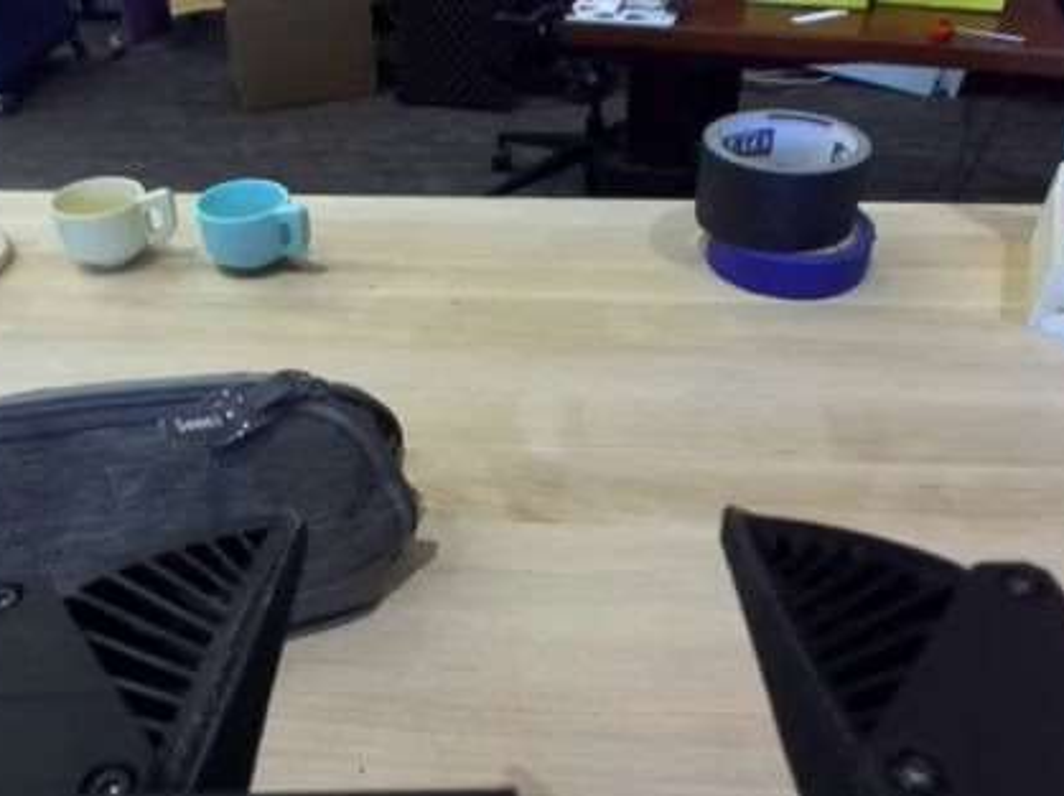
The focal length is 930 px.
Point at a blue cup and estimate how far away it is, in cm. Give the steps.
Pixel: (250, 219)
Edges: (201, 236), (305, 210)
Size in the image = sqrt((305 - 201)^2 + (236 - 210)^2) = 107 px
Actual size ≈ 6.4 cm
Depth = focal length * actual size / size in the image = 930 * 6.4 / 107 = 55.6 cm
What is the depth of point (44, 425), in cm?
31.9
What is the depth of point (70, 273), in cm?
57.2
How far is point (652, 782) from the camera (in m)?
0.309
